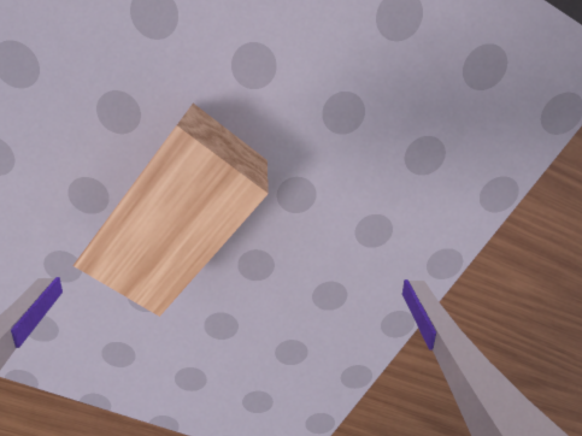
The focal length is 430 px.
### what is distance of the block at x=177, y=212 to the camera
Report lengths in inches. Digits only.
8

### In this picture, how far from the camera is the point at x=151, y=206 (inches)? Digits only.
8

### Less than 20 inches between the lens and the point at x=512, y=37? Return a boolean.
true

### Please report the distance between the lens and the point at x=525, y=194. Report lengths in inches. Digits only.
11

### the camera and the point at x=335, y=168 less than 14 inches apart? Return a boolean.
true

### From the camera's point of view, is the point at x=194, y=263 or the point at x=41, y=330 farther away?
point at x=41, y=330

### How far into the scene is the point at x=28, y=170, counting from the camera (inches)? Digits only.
10

